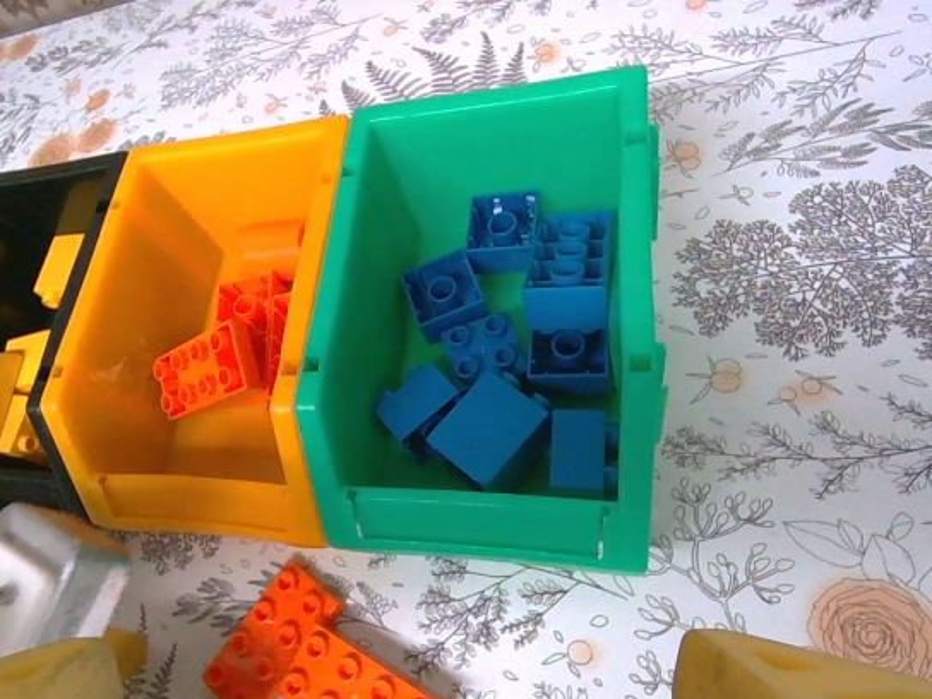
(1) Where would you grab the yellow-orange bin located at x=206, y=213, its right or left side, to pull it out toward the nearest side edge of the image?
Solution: left
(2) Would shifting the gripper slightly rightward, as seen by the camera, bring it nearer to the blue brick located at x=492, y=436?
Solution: yes
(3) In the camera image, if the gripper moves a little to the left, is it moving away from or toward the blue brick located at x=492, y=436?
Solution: away from
